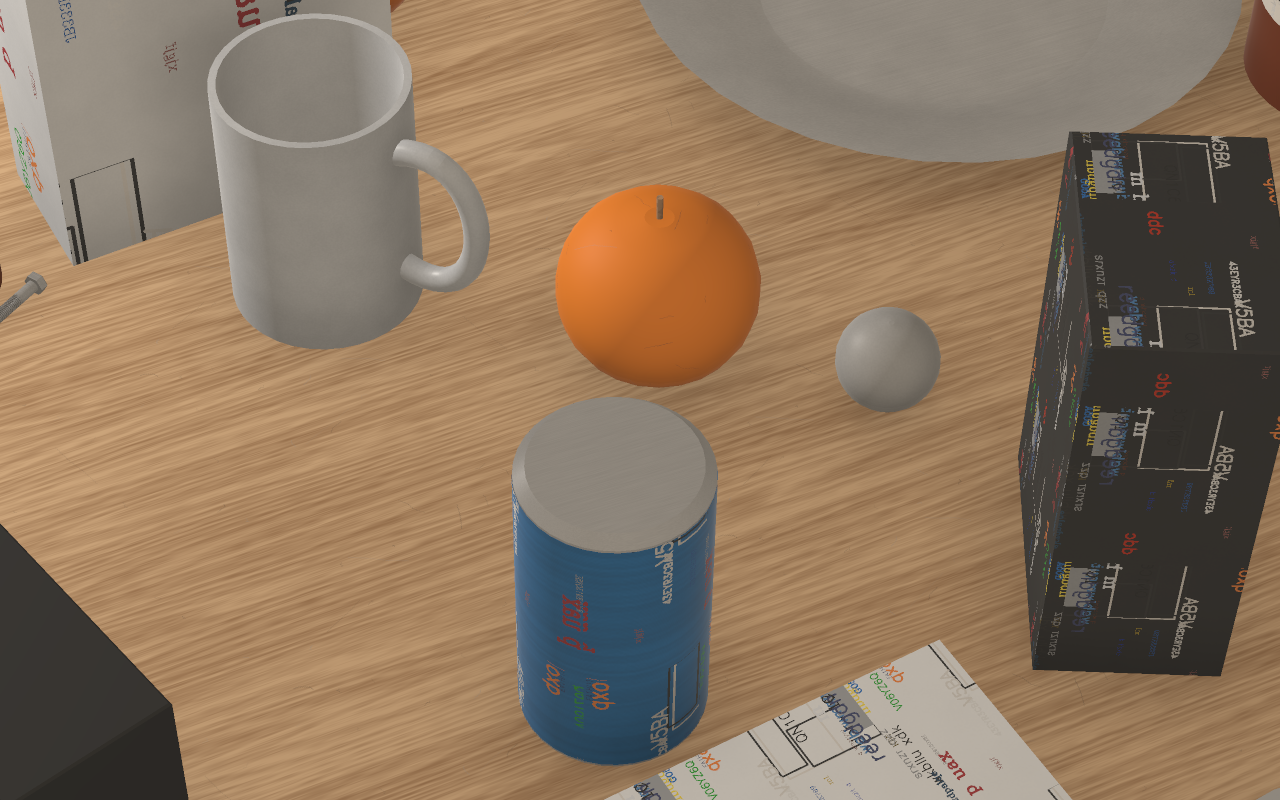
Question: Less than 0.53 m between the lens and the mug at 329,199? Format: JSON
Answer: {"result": false}

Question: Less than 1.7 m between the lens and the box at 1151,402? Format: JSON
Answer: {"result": true}

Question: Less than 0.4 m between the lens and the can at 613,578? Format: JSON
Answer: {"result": false}

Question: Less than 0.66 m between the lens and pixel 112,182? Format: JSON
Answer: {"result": false}

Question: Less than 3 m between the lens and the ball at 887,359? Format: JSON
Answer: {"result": true}

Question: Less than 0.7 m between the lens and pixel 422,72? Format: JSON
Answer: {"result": false}

